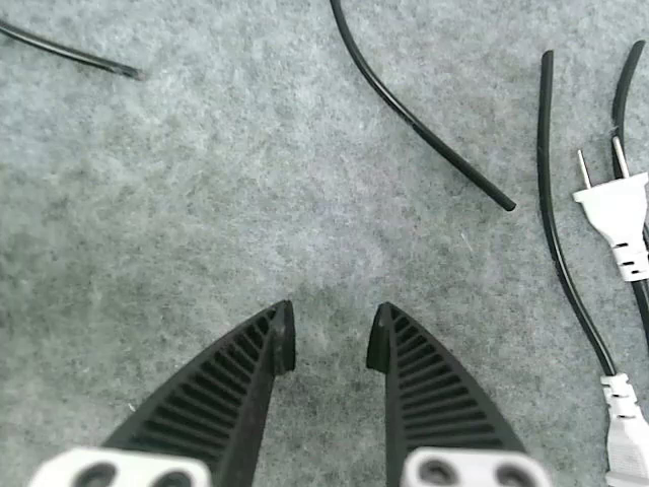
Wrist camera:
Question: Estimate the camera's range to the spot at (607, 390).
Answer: 6.6 in

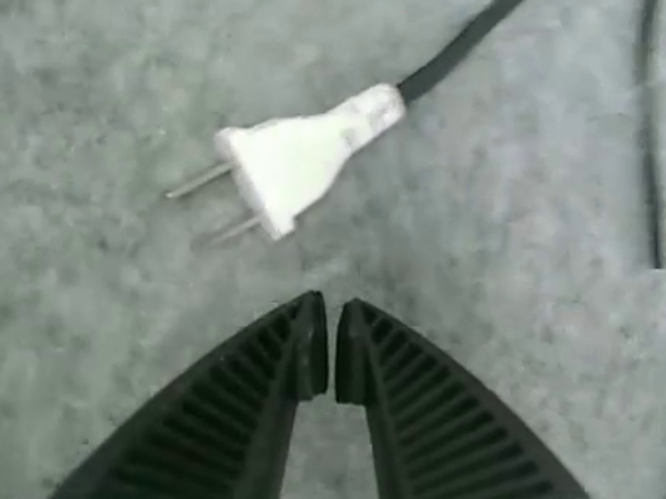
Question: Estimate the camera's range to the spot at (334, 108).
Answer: 6.1 in

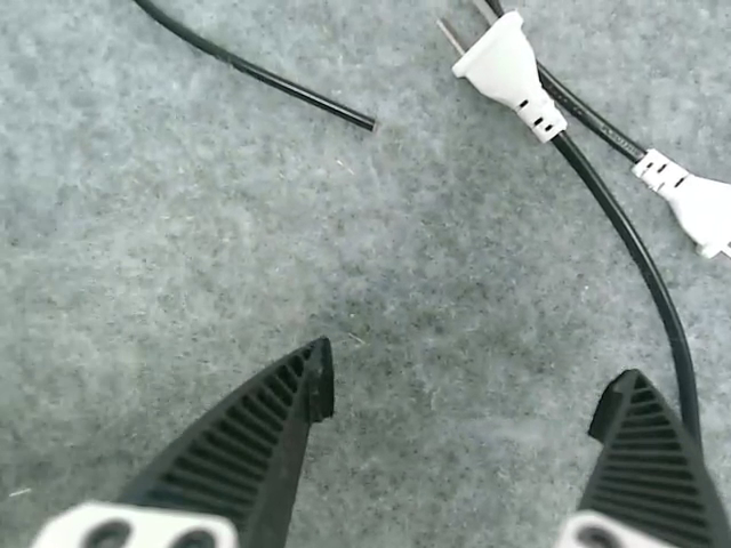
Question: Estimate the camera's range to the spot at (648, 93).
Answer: 7.2 in

